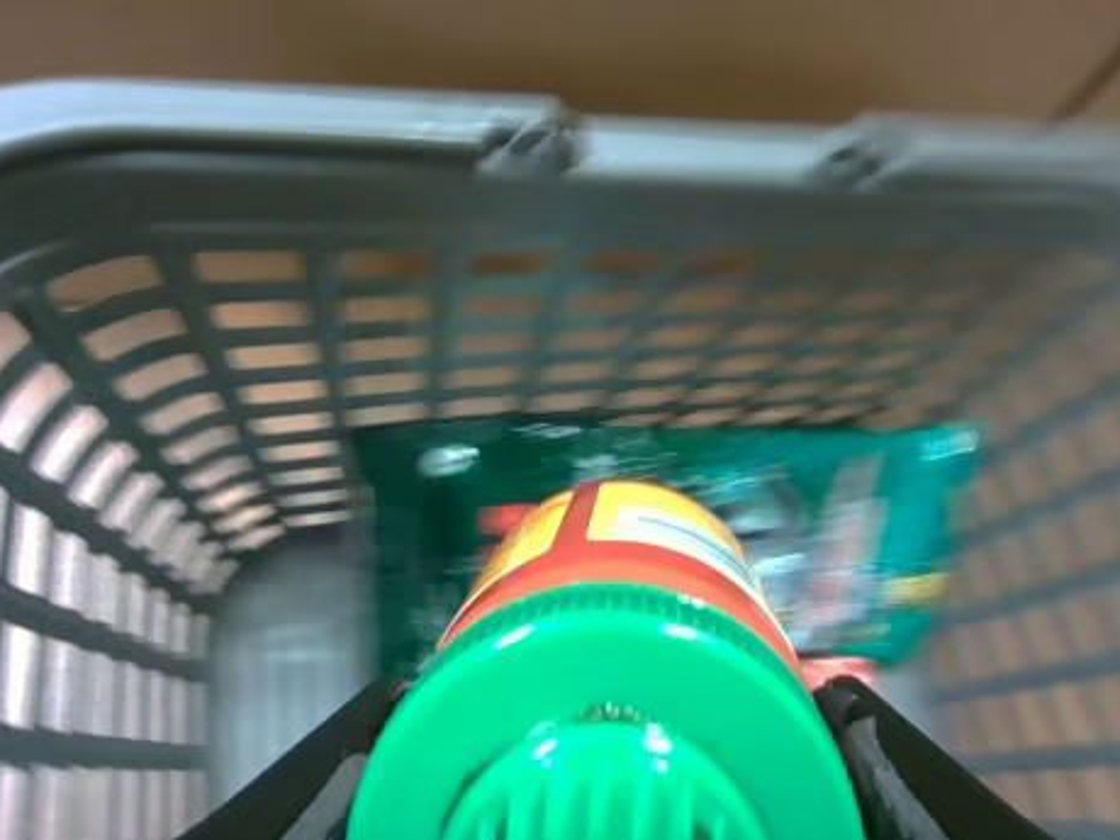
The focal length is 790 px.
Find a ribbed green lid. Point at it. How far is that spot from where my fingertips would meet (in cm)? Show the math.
Where the fingertips would meet: pixel (614, 721), depth: about 9.5 cm
Ribbed green lid: pixel (605, 743), depth: about 6.9 cm
Forward = object depth - fingertip depth = 6.9 - 9.5 = -2.6 cm
Right of the fingertips: about -0.1 cm
Down from the fingertips: about -0.7 cm
Distance = sqrt(forward^2 + right^2 + down^2) = sqrt((-2.6)^2 + (-0.1)^2 + (-0.7)^2) = 2.7 cm
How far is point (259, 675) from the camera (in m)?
0.357
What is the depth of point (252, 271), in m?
0.218
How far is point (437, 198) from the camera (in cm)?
20.8
